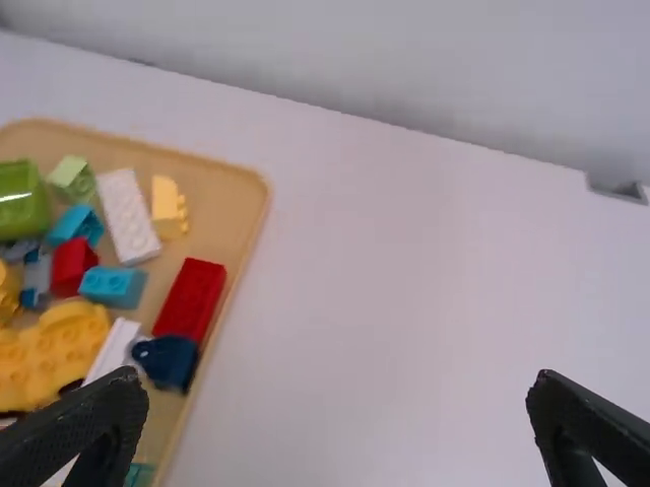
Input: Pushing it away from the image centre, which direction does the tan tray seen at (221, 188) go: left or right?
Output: Left.
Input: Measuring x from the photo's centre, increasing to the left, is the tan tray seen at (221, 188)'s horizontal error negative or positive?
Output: Positive.
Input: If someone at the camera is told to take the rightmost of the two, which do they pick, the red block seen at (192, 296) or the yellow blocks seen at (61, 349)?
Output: The red block.
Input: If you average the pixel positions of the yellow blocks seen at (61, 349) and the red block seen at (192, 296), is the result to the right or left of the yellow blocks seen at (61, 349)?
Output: Right.
